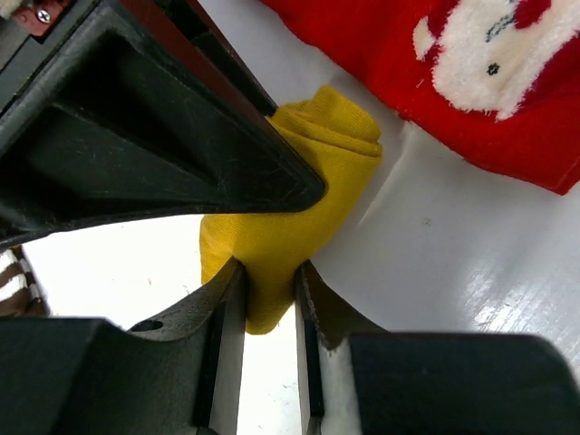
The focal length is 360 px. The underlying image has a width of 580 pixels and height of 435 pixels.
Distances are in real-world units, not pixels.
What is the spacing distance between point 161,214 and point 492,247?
114mm

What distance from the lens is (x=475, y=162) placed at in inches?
4.53

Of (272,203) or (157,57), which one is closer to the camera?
(157,57)

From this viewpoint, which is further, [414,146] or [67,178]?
[414,146]

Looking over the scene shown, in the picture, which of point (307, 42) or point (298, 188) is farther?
point (307, 42)

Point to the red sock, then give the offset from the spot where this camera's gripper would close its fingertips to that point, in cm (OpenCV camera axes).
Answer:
[408, 82], offset (4.7, -6.5, -2.7)

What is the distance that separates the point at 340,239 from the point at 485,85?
7.6 centimetres

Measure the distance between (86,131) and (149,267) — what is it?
0.127 metres

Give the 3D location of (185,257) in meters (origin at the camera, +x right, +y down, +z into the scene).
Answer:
(-0.054, 0.020, 0.187)

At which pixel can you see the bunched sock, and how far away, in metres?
[272, 226], 0.122 metres

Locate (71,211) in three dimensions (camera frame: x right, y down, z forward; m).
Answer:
(-0.060, -0.002, 0.098)

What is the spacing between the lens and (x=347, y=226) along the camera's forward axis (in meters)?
0.148

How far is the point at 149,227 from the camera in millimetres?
196

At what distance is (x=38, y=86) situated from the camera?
2.70 inches

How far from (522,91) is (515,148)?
1.8cm

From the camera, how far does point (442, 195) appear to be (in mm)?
131

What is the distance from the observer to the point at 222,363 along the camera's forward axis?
0.046m

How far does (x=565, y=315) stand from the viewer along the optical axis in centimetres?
11.9

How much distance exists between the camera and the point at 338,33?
13.1cm
